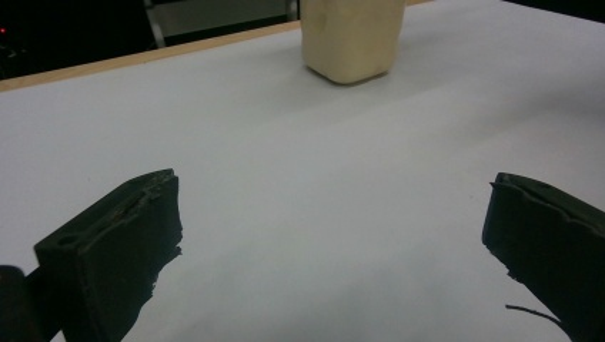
Distance between the cup near (350, 39) and point (127, 289) please

Around 27.3 cm.

Is point (141, 294) more in the foreground than point (540, 106)?

Yes.

How far is the cup near (350, 39) from where the picture was taken?

Around 28.1 cm.

